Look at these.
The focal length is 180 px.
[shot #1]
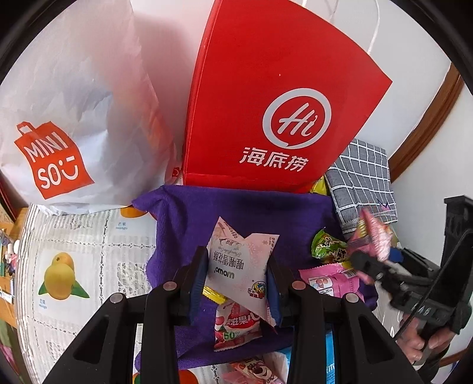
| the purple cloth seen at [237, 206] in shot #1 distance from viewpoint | 263mm |
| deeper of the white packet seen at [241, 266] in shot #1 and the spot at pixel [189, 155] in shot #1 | The spot at pixel [189, 155] in shot #1 |
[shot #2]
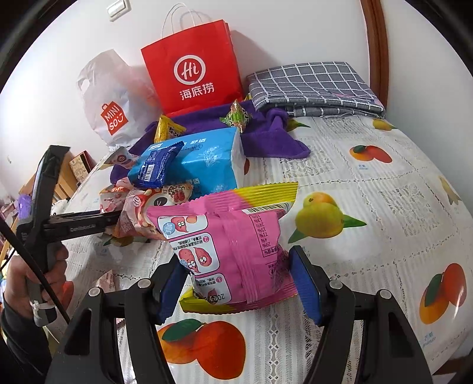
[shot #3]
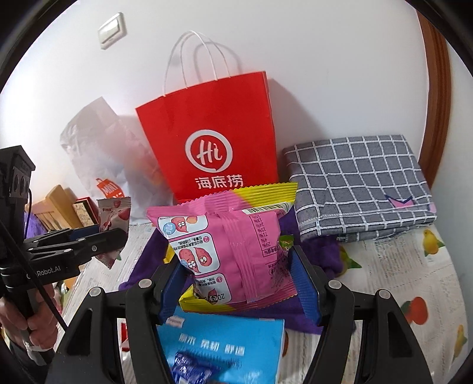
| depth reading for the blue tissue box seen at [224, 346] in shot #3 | 152mm |
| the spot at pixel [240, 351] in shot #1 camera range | 143mm |
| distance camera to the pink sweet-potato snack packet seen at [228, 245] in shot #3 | 95mm |
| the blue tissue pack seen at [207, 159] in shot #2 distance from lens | 200mm |
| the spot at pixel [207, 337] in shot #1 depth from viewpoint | 154mm |
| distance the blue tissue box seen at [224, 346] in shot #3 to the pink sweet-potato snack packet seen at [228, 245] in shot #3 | 146mm |
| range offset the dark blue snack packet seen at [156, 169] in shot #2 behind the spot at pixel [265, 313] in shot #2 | 65mm |
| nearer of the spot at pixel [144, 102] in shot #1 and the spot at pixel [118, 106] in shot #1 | The spot at pixel [118, 106] in shot #1 |
